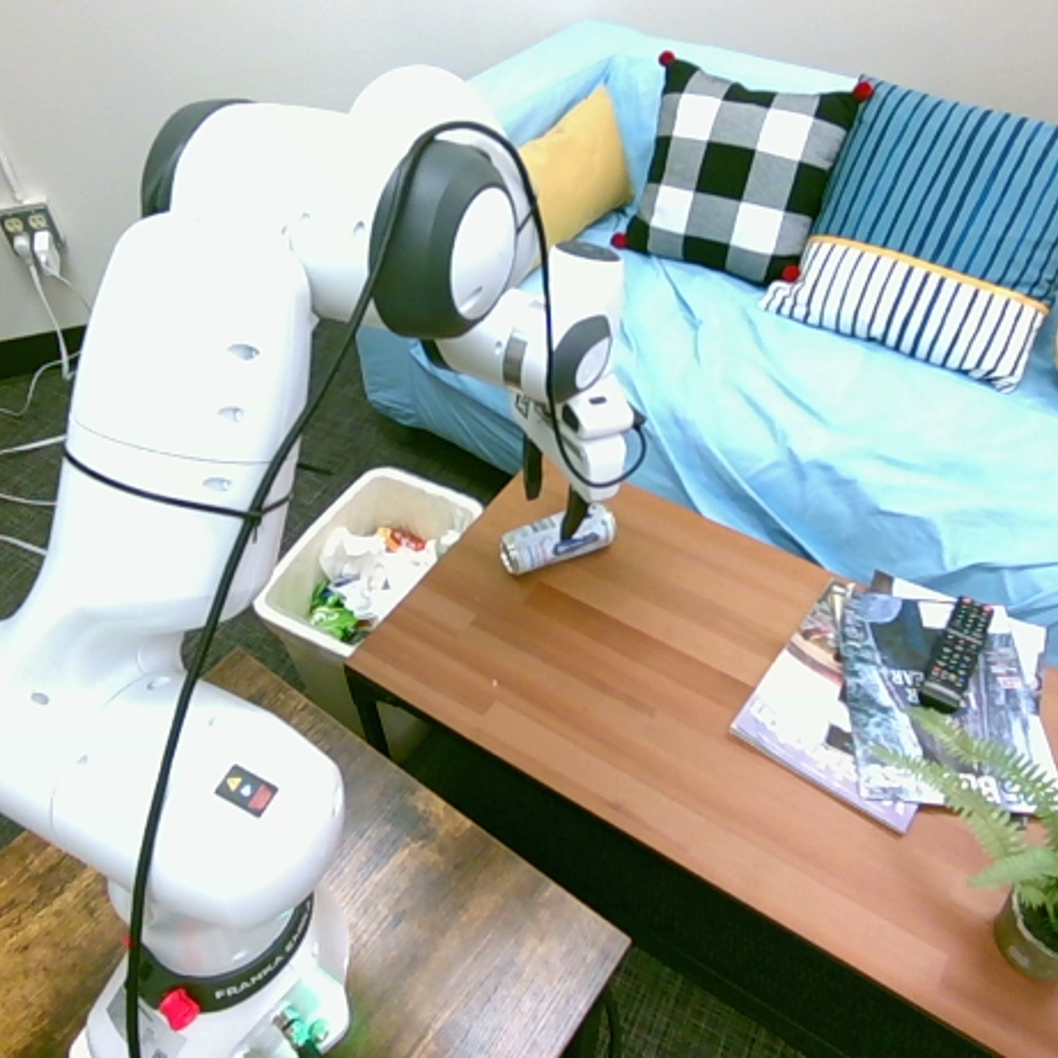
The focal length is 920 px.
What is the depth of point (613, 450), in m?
0.970
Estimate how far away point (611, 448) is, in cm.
96.9
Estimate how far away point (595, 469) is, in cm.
96.9
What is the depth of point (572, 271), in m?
0.883
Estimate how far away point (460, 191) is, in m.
0.457
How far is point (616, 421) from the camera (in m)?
0.957
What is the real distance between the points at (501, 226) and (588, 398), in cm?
50.1
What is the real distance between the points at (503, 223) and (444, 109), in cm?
12.1
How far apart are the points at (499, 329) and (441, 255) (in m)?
0.411
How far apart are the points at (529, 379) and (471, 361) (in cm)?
6.2
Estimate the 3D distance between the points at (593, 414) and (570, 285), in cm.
14.1
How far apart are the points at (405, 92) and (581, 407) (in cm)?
44.9
